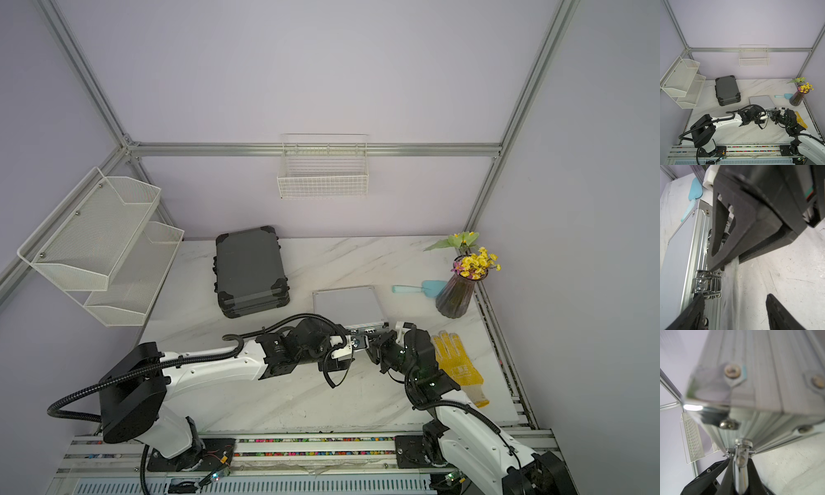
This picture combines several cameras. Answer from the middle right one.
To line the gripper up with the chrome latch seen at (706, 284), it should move 3.4 cm to the left and 0.6 cm up.
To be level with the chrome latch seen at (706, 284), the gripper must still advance 1.2 cm.
